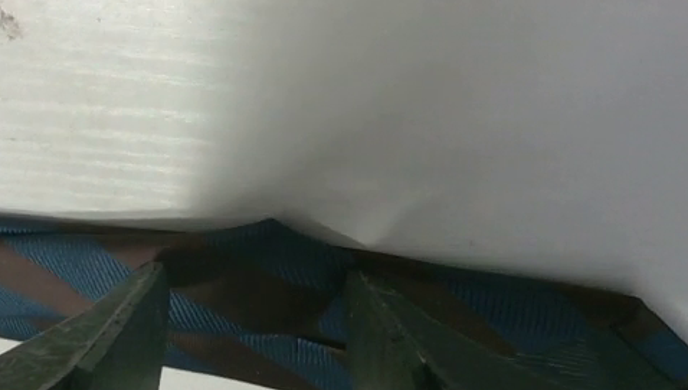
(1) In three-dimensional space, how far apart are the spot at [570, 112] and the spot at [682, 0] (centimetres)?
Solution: 2.3 centimetres
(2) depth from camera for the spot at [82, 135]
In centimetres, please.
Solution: 13.3 centimetres
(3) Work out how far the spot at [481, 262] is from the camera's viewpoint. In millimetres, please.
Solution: 140 millimetres
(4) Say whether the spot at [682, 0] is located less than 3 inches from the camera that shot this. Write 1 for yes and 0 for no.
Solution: 0
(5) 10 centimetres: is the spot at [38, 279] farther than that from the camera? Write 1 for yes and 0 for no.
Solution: 1
